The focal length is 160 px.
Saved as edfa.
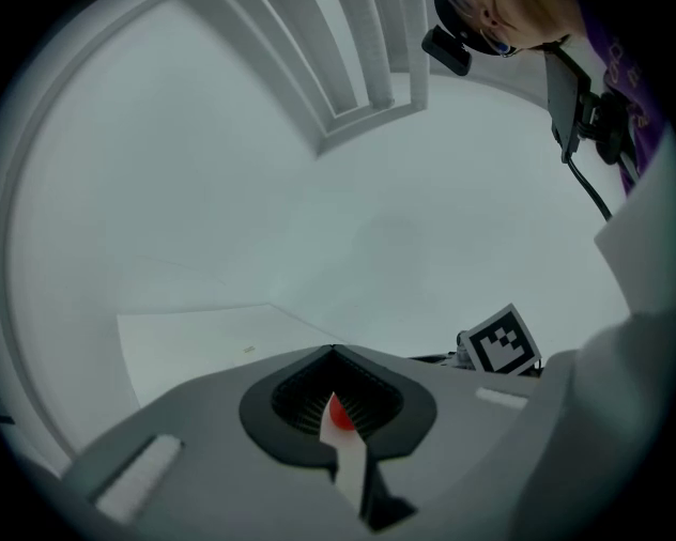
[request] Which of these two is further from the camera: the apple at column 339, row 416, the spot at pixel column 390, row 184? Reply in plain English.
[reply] The spot at pixel column 390, row 184 is farther.
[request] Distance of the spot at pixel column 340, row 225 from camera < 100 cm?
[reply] yep
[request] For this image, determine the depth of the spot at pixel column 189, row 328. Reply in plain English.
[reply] 32.5 cm, roughly.
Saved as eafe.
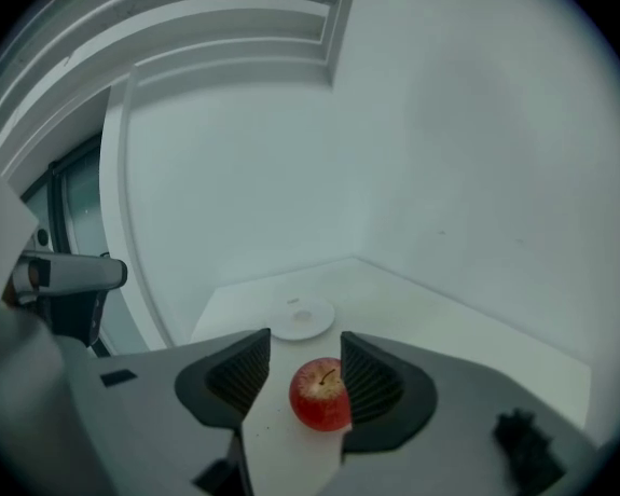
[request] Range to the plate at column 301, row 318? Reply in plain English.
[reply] Depth: 35.3 cm.
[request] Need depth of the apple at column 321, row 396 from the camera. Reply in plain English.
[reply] Roughly 13.4 cm from the viewpoint.
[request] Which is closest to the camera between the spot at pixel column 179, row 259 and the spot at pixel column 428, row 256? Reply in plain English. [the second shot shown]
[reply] The spot at pixel column 428, row 256.
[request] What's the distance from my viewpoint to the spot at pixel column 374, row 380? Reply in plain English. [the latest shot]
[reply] It's about 6.9 cm away.
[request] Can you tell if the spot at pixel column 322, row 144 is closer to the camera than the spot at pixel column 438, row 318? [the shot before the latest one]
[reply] nope
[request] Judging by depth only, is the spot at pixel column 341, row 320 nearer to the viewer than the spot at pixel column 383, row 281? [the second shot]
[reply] yep
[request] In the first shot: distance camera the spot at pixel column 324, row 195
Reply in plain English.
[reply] 73.9 cm from the camera.
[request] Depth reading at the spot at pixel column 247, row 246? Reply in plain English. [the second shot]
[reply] About 60.3 cm.
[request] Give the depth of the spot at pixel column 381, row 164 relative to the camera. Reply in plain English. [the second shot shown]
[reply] 47.6 cm.
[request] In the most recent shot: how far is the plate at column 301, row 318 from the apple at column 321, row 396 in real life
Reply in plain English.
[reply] Around 22.2 cm, point to point.
